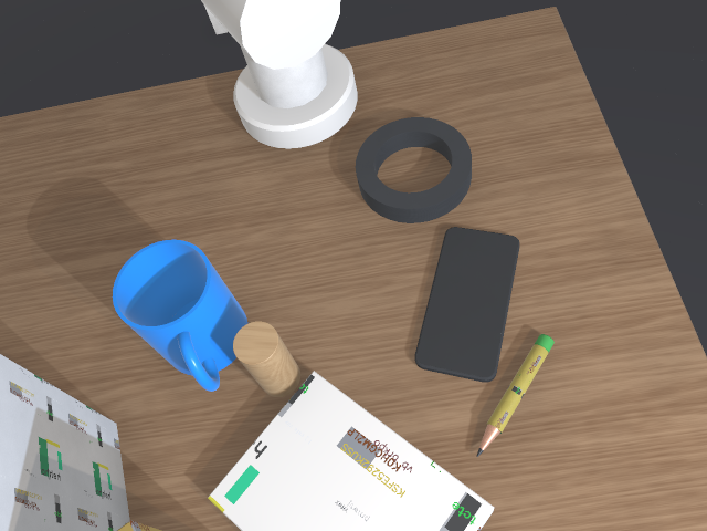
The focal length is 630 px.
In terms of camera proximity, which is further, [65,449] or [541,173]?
[541,173]

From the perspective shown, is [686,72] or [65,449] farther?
[686,72]

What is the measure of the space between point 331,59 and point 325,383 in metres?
0.362

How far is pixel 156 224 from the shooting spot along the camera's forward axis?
65.0 cm

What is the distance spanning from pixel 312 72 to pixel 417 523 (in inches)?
16.86

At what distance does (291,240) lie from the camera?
2.016ft

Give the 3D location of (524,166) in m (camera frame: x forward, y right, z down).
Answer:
(0.617, 0.168, -0.097)

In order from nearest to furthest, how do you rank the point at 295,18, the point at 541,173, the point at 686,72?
the point at 295,18 < the point at 541,173 < the point at 686,72

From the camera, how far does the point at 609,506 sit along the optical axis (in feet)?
1.497

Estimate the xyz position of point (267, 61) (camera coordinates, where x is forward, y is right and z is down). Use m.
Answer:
(0.568, -0.077, -0.184)

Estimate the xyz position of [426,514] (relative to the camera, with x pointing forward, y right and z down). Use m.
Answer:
(0.452, 0.053, 0.179)

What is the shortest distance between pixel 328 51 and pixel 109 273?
1.086 ft

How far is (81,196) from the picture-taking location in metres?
0.685

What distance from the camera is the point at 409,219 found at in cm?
59.8

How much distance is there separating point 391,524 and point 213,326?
203mm

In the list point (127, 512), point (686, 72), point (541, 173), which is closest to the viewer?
point (127, 512)

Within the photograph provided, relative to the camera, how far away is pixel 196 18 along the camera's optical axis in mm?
2226

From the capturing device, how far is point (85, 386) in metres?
0.569

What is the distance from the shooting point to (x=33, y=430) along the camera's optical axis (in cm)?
41.3

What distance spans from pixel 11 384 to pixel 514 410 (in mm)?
360

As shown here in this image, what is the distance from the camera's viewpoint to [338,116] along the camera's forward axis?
2.157 feet

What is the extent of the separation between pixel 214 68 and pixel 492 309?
1.785 m
